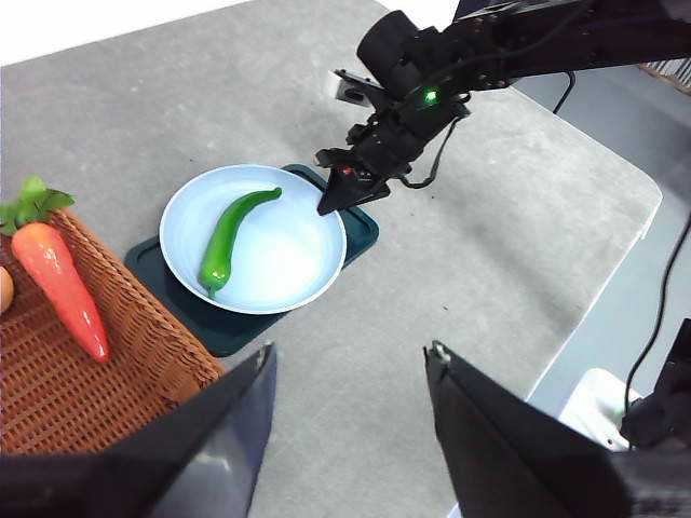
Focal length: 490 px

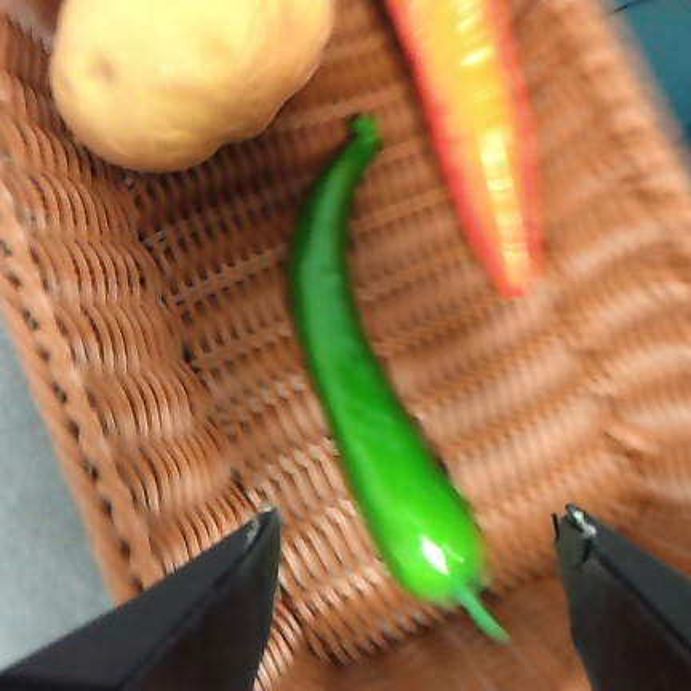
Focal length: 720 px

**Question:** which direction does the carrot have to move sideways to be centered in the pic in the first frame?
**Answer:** Right

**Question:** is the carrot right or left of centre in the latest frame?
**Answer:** Right

